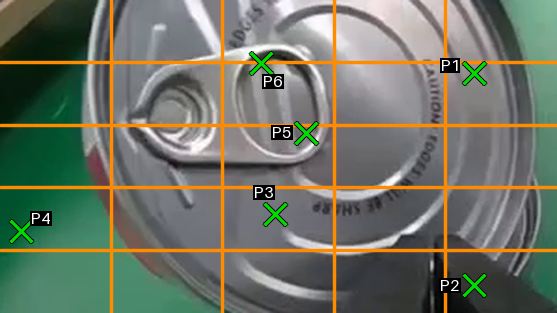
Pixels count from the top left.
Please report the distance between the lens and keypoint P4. 23.0 centimeters.
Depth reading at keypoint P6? 11.4 centimeters.
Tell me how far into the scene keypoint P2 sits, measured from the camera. 7.9 centimeters.
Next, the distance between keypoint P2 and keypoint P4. 19.0 centimeters.
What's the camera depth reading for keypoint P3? 11.3 centimeters.
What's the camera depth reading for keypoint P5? 11.5 centimeters.
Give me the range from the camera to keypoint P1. 12.3 centimeters.
